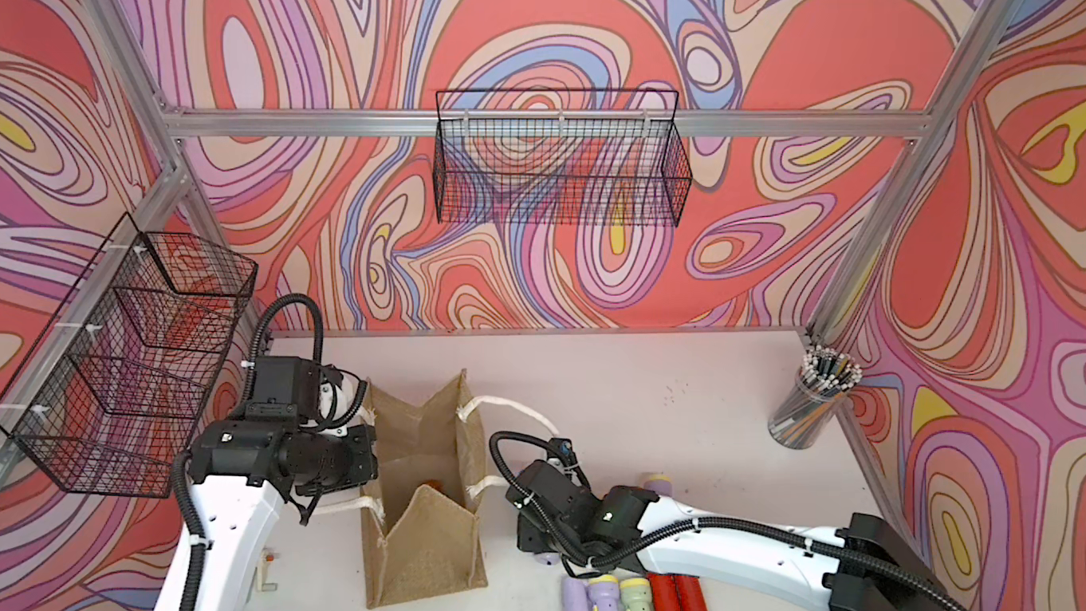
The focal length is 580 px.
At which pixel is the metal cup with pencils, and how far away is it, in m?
(824, 377), 0.920 m
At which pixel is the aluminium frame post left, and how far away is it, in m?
(186, 163), 0.946 m
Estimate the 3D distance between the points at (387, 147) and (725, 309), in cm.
74.8
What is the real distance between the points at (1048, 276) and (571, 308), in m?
0.74
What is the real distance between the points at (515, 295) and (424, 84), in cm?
43.4
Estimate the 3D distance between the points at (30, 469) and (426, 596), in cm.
51.2
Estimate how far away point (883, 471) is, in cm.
106.9
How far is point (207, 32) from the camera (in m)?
0.82
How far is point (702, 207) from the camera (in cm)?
103.5
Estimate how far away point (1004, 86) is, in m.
0.81
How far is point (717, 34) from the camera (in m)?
0.84
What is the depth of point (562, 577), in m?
0.89
